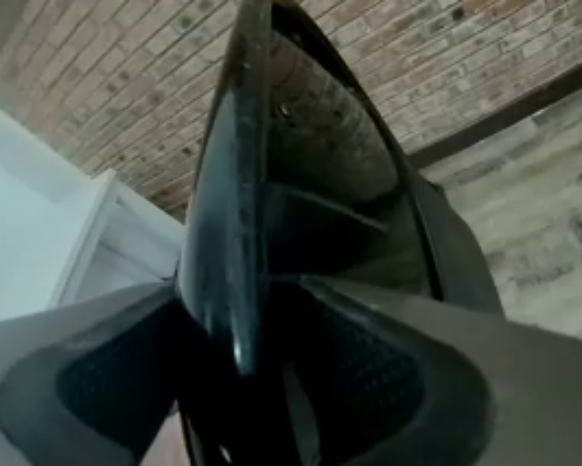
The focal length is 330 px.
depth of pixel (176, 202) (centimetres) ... 134
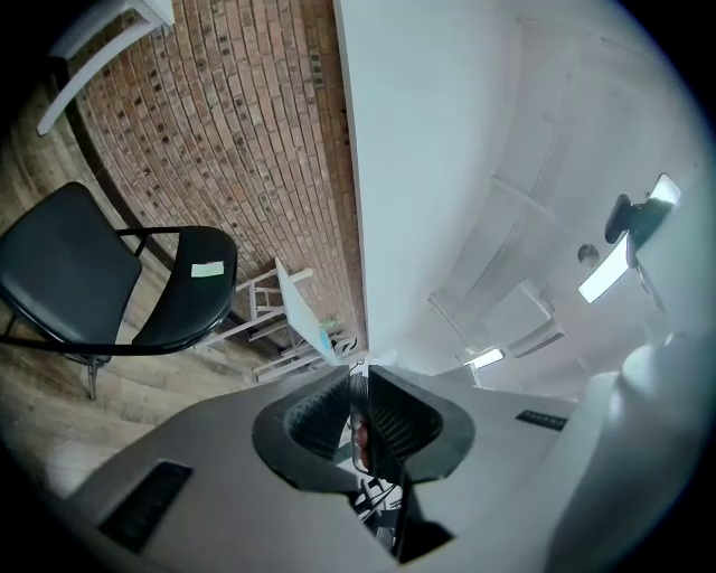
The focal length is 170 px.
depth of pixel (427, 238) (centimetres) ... 161
